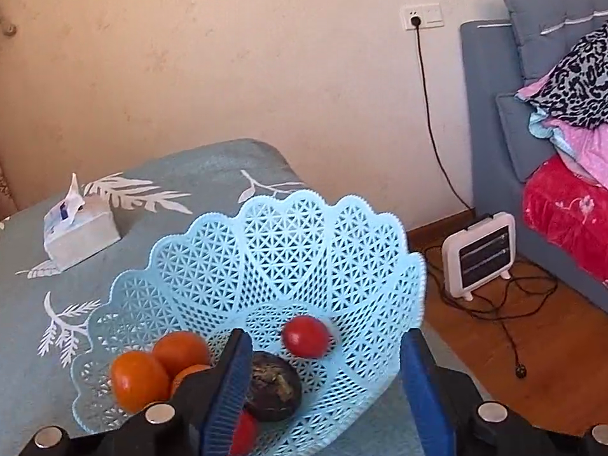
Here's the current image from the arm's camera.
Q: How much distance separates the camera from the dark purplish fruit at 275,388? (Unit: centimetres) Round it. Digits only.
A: 19
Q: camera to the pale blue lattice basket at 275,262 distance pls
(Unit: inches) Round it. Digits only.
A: 12
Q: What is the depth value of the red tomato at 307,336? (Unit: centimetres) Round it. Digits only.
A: 22
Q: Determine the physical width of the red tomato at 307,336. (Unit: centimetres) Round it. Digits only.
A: 3
